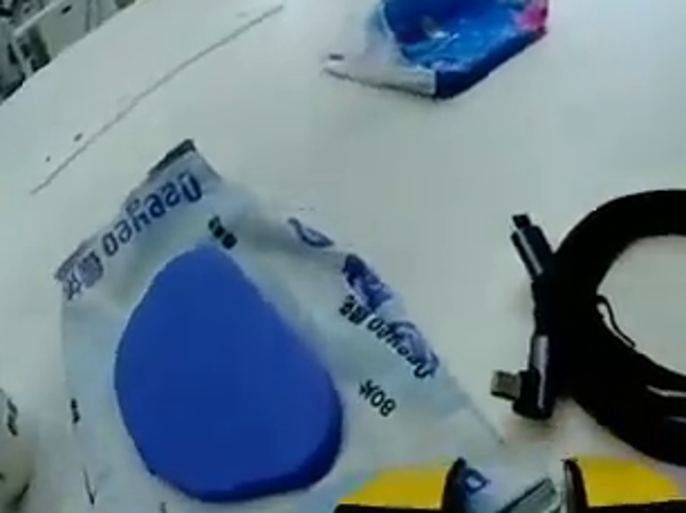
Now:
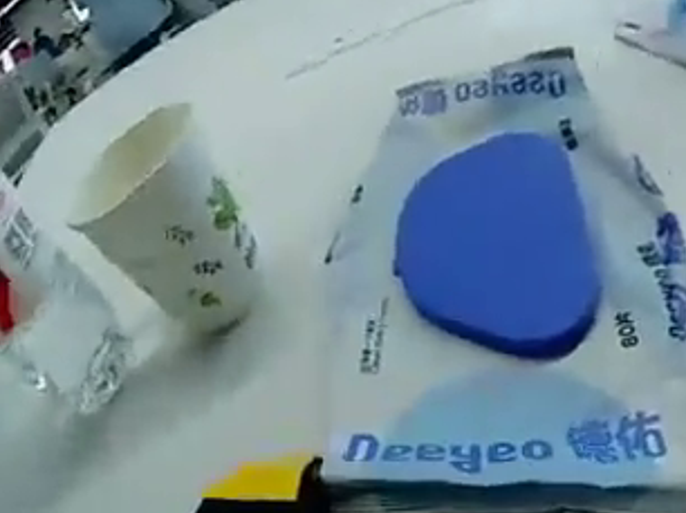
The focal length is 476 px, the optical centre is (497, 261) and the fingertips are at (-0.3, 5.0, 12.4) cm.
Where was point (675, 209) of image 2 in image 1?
[358, 249]
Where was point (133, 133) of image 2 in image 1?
out of view
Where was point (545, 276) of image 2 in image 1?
[274, 394]
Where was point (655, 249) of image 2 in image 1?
[356, 302]
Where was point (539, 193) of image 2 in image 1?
[224, 310]
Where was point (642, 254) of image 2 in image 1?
[346, 314]
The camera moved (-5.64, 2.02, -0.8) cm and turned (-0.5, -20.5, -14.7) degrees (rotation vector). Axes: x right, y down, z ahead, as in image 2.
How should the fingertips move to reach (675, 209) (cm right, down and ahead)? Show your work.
Match in image 1: (358, 249)
Lens distortion: too large to triangulate
Depth ~ 18.8 cm
Right of the camera ~ 7.4 cm
Down from the camera ~ -2.2 cm
From the fingertips = (right, down, depth) - fingertips = (7.4, -2.2, 18.8) - (-0.3, 5.0, 12.4) = (7.7, -7.2, 6.4) cm
Is that point where the fingertips would close? no
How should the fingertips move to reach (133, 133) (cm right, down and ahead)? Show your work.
Match in image 1: out of view, so can't triangulate
Depth ~ 16.0 cm
Right of the camera ~ -16.2 cm
Down from the camera ~ -5.7 cm
From the fingertips = (right, down, depth) - fingertips = (-16.2, -5.7, 16.0) - (-0.3, 5.0, 12.4) = (-15.9, -10.7, 3.6) cm
Is that point where the fingertips would close? no
